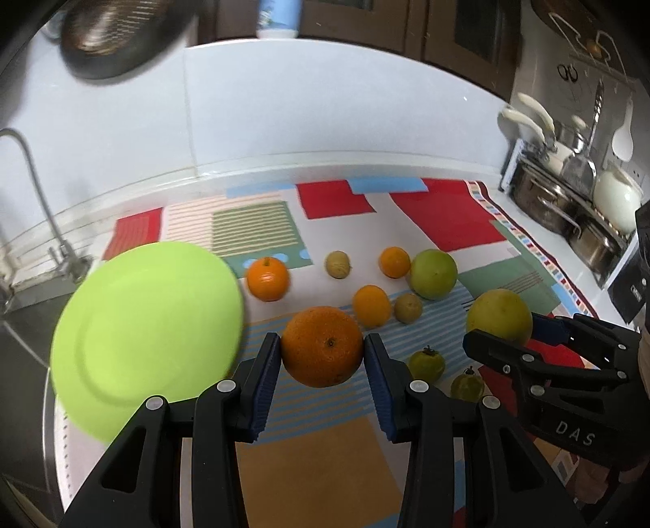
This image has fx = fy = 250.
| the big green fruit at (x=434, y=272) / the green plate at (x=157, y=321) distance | 10.3 in. |
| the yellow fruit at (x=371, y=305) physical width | 1.2 in. |
